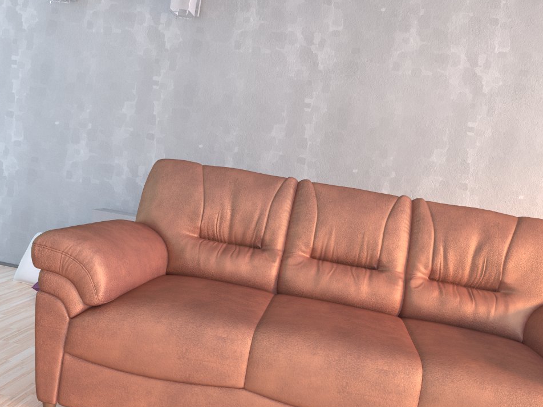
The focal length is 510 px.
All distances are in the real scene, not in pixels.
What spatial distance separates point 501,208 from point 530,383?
1.81 meters

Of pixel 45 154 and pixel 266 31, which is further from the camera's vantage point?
pixel 45 154

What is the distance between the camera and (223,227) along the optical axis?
7.83 feet

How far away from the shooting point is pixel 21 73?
3584 millimetres

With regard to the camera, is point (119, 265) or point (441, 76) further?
point (441, 76)

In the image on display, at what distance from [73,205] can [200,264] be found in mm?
1711

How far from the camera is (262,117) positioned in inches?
133

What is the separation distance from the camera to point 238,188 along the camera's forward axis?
2.43 m

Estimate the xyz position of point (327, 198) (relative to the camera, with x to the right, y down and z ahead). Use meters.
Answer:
(0.26, -0.03, 2.39)

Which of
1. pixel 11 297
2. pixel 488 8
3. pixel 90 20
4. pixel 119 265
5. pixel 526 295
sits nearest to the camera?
pixel 119 265

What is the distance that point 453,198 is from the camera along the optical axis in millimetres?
3241

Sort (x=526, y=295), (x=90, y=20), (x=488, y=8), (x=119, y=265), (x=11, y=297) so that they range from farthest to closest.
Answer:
1. (x=90, y=20)
2. (x=488, y=8)
3. (x=11, y=297)
4. (x=526, y=295)
5. (x=119, y=265)

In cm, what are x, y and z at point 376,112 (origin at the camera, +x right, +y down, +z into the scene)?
(68, -59, 328)

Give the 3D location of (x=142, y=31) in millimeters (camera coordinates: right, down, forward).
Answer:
(-882, -1179, 3460)

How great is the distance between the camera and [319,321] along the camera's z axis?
6.13 ft

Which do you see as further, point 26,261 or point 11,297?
point 26,261

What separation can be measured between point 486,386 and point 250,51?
253 cm

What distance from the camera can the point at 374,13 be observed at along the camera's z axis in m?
3.26

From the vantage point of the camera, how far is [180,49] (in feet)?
11.3

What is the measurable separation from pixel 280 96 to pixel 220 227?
1.31 metres

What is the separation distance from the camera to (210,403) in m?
1.69

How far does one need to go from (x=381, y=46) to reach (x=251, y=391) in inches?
94.7

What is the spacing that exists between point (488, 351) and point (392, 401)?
0.48 metres
